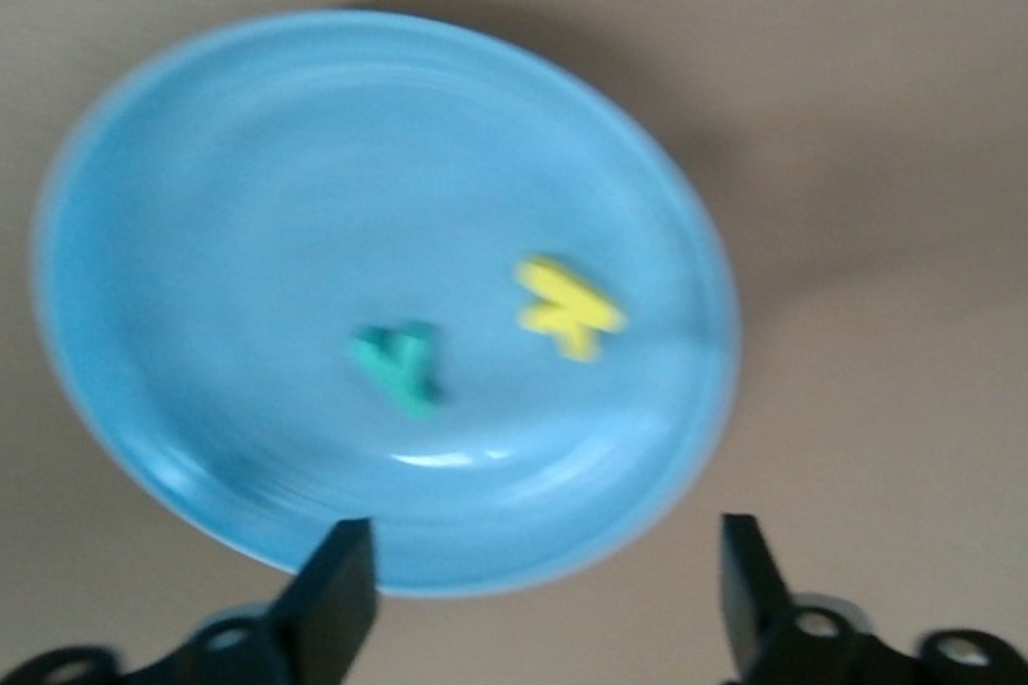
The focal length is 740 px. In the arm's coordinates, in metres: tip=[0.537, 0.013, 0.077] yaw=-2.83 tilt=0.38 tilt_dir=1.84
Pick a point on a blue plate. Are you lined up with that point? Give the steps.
Blue plate: at (368, 266)
Where the gripper would land: (565, 349)
Gap right in the image ≈ -0.058 m
Gap up in the image ≈ 0.030 m
Image right, in the arm's axes = (cos(yaw), sin(yaw)) = (cos(-2.83), sin(-2.83)) = (-0.952, -0.307)
Image up, in the arm's axes = (-sin(yaw), cos(yaw)) = (0.307, -0.952)
Move = gap right × image right + gap up × image up = -0.058 × (-0.952, -0.307) + 0.030 × (0.307, -0.952) = (0.064, -0.011) m
Target = tip + move = (0.537, 0.013) + (0.064, -0.011) = (0.601, 0.002) m
Length of the move = √(0.064² + (-0.011)²) = 0.065 m
Lined up (within 0.02 m)? 0.065 ≥ 0.02, so no
